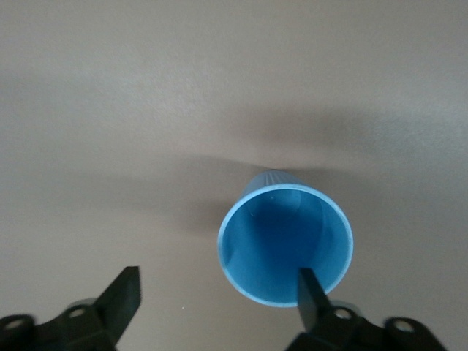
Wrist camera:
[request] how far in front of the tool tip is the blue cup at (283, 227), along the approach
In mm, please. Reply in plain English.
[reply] The axial distance from the jaws to the blue cup at (283, 227) is 99 mm.
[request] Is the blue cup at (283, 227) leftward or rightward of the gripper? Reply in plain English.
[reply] Relative to the gripper, the blue cup at (283, 227) is on the right.
